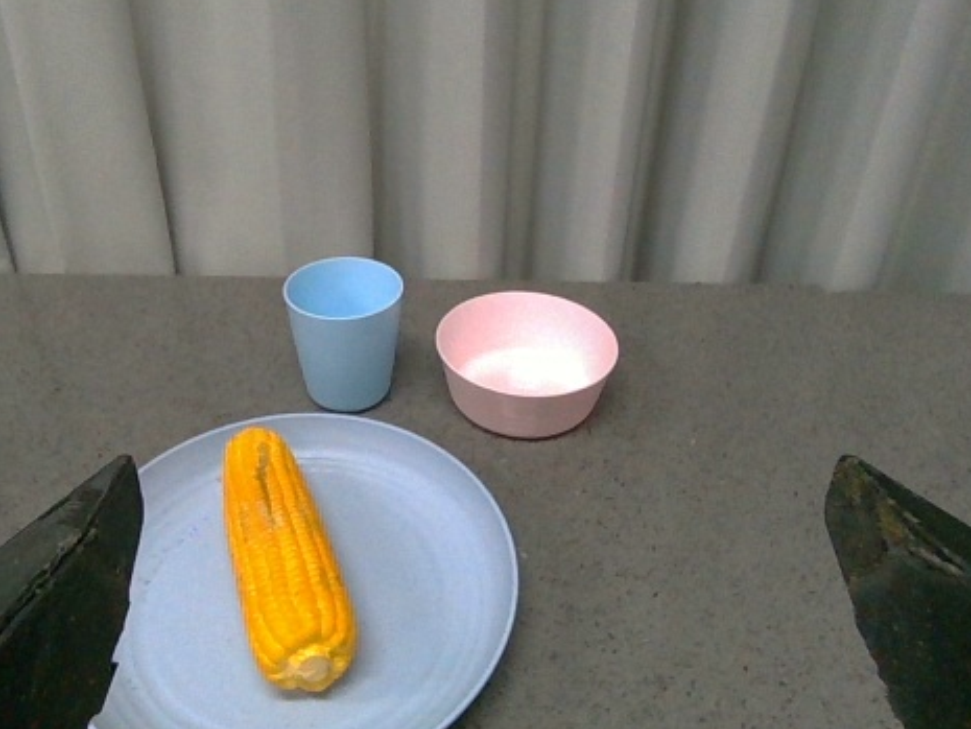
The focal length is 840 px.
Moving forward 8 centimeters along where it's aimed, does the hand stay short of the corn located at column 289, row 583?
A) Yes B) No
A) Yes
State the lateral offset of the corn located at column 289, row 583 with respect to the gripper tips.
A) 5.8 centimeters to the right B) 5.8 centimeters to the left
B) 5.8 centimeters to the left
In the tool frame, what's the up-or-down component of the offset to the corn located at column 289, row 583 from the tool axis?
A) 23.0 centimeters down B) 23.0 centimeters up
A) 23.0 centimeters down
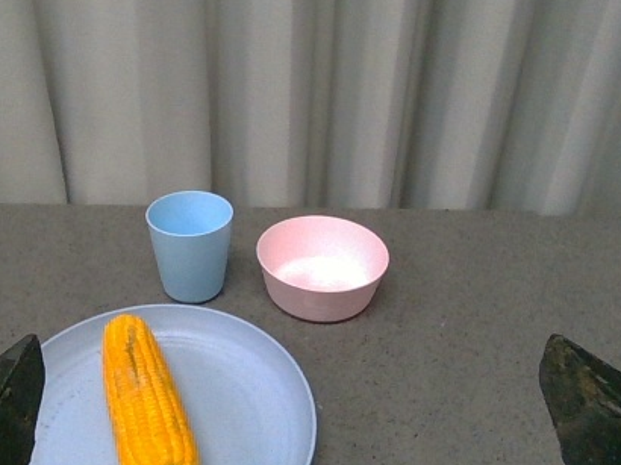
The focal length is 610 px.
Moving forward 9 centimeters along where it's aimed, does the hand stay short of the corn located at column 158, row 453?
A) No B) Yes
B) Yes
State the lateral offset of the corn located at column 158, row 453 with respect to the gripper tips.
A) 5.2 centimeters to the left B) 5.2 centimeters to the right
A) 5.2 centimeters to the left
In the tool frame, what's the up-or-down component of the offset to the corn located at column 158, row 453 from the tool axis?
A) 23.2 centimeters up B) 23.2 centimeters down
B) 23.2 centimeters down
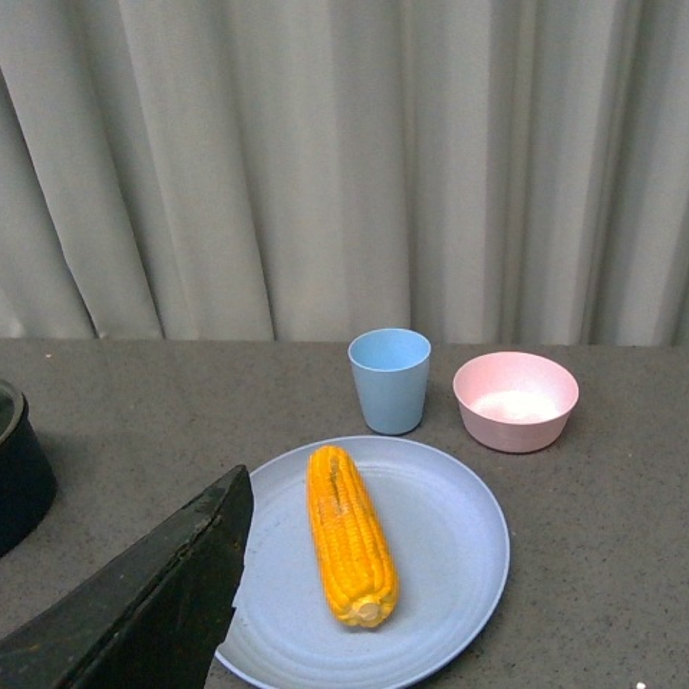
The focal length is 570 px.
Moving forward 10 centimeters along where it's aimed, does the hand stay short of the corn located at column 350, row 546?
A) No B) Yes
B) Yes
State the lateral offset of the corn located at column 350, row 546 with respect to the gripper tips.
A) 6.1 centimeters to the right B) 6.1 centimeters to the left
B) 6.1 centimeters to the left
In the tool frame, what's the up-or-down component of the offset to the corn located at column 350, row 546 from the tool axis?
A) 23.1 centimeters up B) 23.1 centimeters down
B) 23.1 centimeters down
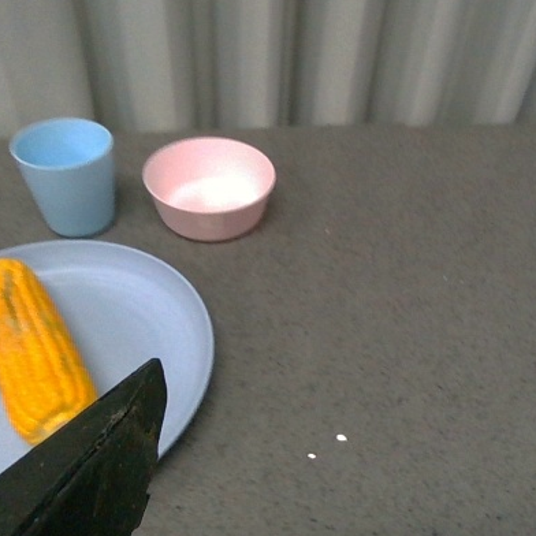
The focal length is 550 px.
Moving forward 30 centimeters along where it's aimed, does the hand stay short of the corn located at column 40, row 373?
A) No B) Yes
A) No
State the lateral offset of the corn located at column 40, row 373 with respect to the gripper tips.
A) 18.1 centimeters to the right B) 18.1 centimeters to the left
B) 18.1 centimeters to the left
In the tool frame, what's the up-or-down component of the offset to the corn located at column 40, row 373 from the tool axis?
A) 15.2 centimeters up B) 15.2 centimeters down
B) 15.2 centimeters down
